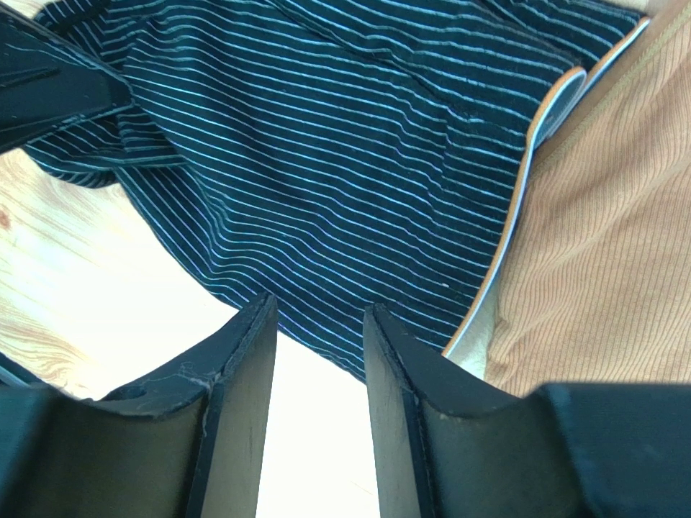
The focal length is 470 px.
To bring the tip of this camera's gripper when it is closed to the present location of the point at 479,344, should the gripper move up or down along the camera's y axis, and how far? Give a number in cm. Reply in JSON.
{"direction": "down", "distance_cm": 2.1}

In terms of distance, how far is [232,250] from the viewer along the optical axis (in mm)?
226

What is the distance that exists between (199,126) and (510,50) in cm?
13.6

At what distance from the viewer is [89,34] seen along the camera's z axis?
0.223 m

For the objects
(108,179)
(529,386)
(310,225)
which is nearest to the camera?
(529,386)

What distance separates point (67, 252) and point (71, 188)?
0.045 meters

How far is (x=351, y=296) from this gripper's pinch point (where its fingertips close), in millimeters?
55

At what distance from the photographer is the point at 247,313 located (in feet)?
0.410

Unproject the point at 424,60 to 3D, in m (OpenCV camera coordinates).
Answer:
(0.029, -0.073, 0.172)

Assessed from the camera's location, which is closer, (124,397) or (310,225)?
(124,397)

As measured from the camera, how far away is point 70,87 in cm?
19.6

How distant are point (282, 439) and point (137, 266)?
135 millimetres

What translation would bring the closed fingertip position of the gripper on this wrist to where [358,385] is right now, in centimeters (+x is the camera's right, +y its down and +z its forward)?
(1.6, 4.7, 8.7)

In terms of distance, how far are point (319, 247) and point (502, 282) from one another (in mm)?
79

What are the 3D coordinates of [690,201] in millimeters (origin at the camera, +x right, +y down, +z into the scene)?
(117, -19, 162)

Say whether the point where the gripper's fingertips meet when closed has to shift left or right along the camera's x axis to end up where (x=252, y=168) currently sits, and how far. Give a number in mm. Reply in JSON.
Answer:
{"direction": "left", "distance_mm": 34}

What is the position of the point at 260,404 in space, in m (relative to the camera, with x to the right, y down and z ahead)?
(-0.020, 0.034, 0.108)

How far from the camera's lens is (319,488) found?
10.29 inches

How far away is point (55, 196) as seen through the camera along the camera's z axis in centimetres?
29.1

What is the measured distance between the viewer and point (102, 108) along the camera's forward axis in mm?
210

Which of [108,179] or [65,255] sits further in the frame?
[65,255]

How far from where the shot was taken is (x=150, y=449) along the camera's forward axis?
0.048m

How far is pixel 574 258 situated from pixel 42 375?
36.9 cm

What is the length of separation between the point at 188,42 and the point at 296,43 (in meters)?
0.055

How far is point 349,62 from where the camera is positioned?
0.188 meters

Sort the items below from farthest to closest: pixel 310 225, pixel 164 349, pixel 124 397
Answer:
pixel 164 349 → pixel 310 225 → pixel 124 397

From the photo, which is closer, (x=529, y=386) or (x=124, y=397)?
(x=124, y=397)
